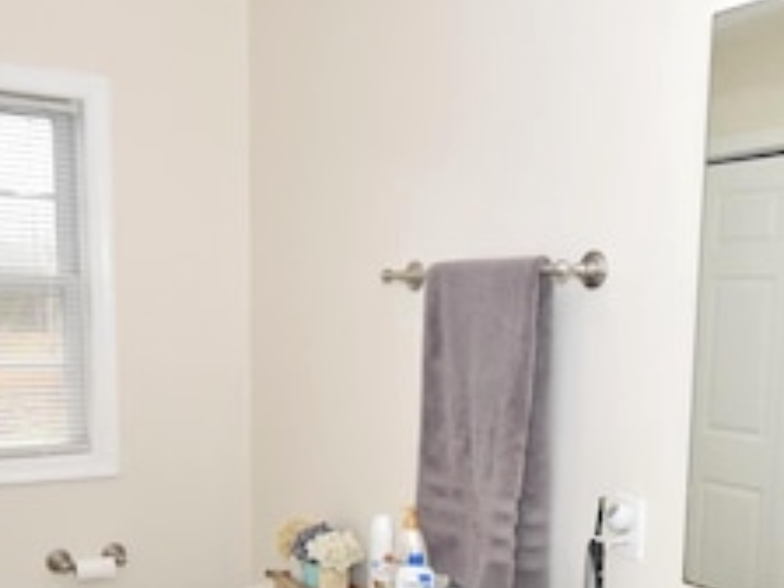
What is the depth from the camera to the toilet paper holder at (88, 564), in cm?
305.9
